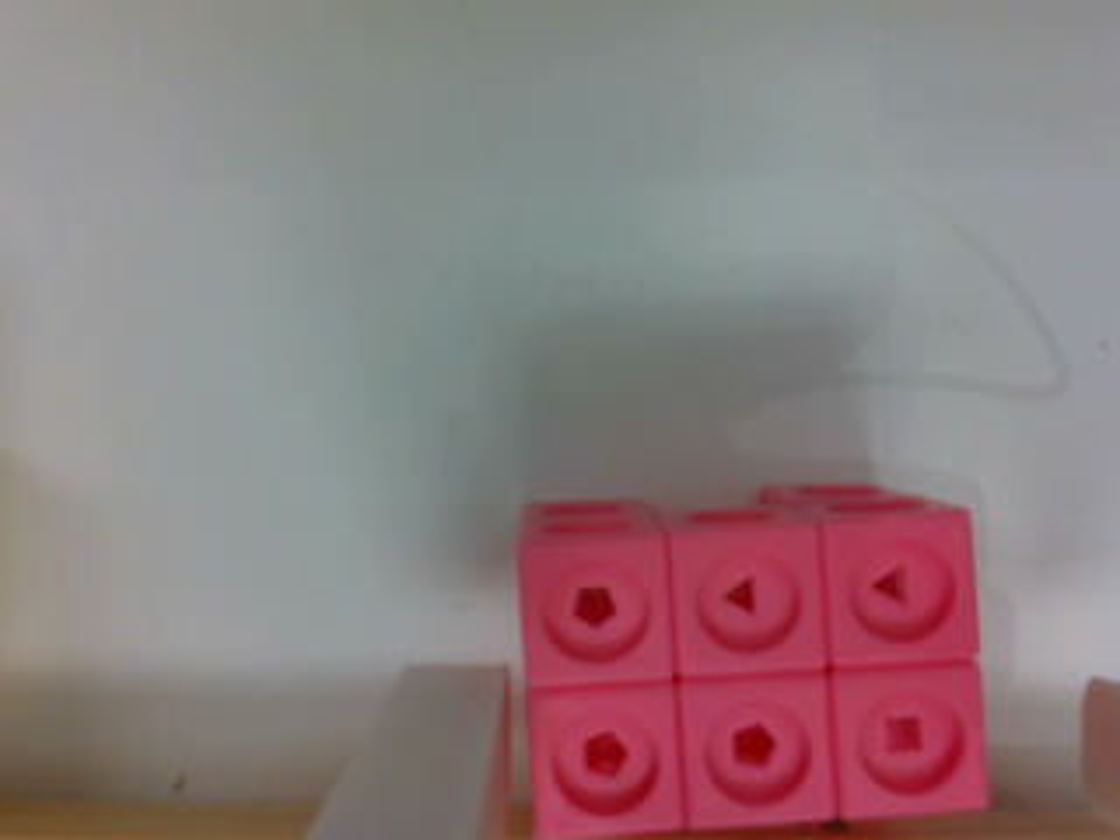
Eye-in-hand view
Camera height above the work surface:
17.3 cm
